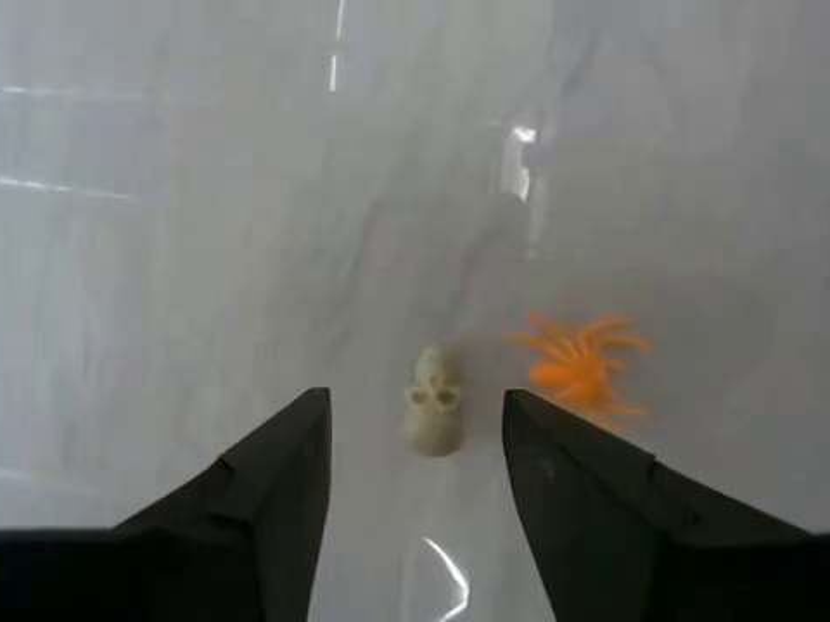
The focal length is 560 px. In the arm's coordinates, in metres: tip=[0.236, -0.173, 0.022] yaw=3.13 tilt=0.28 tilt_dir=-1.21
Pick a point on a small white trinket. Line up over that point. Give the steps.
Small white trinket: at (434, 396)
Going straight down, the gripper lands at: (421, 387)
Error right in the image ≈ 0.003 m
Error up in the image ≈ -0.002 m
Image right, in the arm's axes = (cos(yaw), sin(yaw)) = (cos(3.13), sin(3.13)) = (-1.000, 0.012)
Image up, in the arm's axes = (-sin(yaw), cos(yaw)) = (-0.012, -1.000)
Move = error right × image right + error up × image up = 0.003 × (-1.000, 0.012) + (-0.002) × (-0.012, -1.000) = (-0.003, 0.002) m
New position = tip + move = (0.236, -0.173) + (-0.003, 0.002) = (0.233, -0.171) m
Length of the move = √((-0.003)² + 0.002²) = 0.004 m
Lined up before the move (within 0.02 m)? 0.004 < 0.02, so yes
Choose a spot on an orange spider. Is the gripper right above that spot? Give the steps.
Orange spider: at (573, 370)
Going straight down, the gripper lands at: (421, 387)
Error right in the image ≈ 0.035 m
Error up in the image ≈ 0.004 m
Image right, in the arm's axes = (cos(yaw), sin(yaw)) = (cos(3.13), sin(3.13)) = (-1.000, 0.012)
Image up, in the arm's axes = (-sin(yaw), cos(yaw)) = (-0.012, -1.000)
Move = error right × image right + error up × image up = 0.035 × (-1.000, 0.012) + 0.004 × (-0.012, -1.000) = (-0.035, -0.004) m
New position = tip + move = (0.236, -0.173) + (-0.035, -0.004) = (0.201, -0.177) m
Length of the move = √((-0.035)² + (-0.004)²) = 0.035 m
Lined up (within 0.02 m)? 0.035 ≥ 0.02, so no
